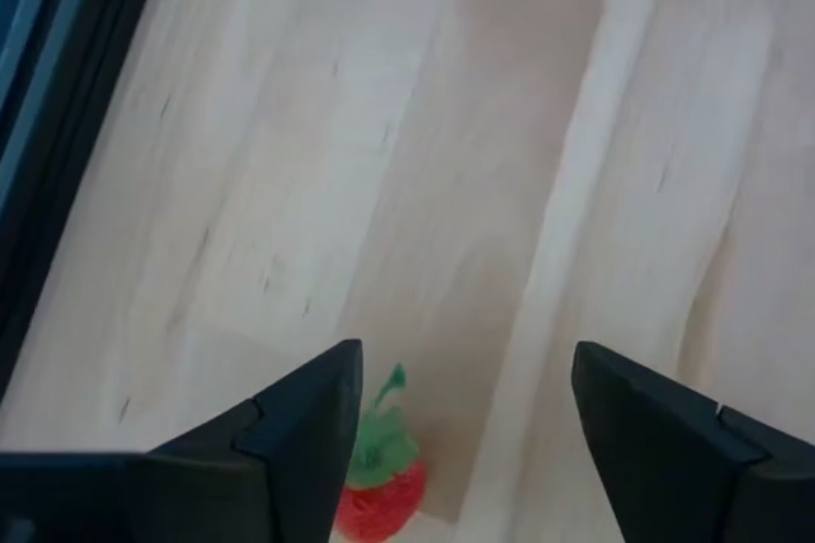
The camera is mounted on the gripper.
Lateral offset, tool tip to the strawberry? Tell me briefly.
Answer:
From here, 2.1cm to the left.
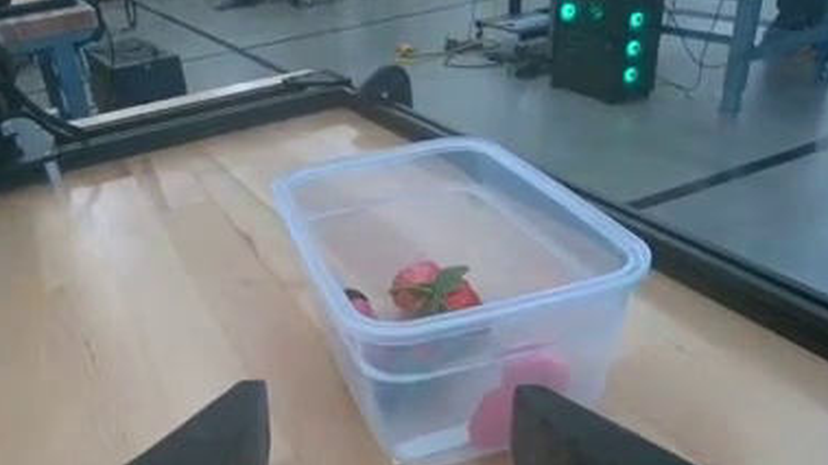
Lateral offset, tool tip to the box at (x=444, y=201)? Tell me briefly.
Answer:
From here, 5.4cm to the right.
